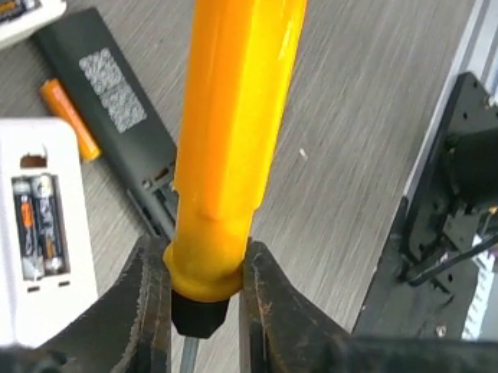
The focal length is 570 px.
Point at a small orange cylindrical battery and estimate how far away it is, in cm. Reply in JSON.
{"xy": [55, 98], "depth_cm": 27.4}
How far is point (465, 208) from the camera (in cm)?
45.2
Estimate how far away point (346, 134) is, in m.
0.407
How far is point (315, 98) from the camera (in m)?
0.395
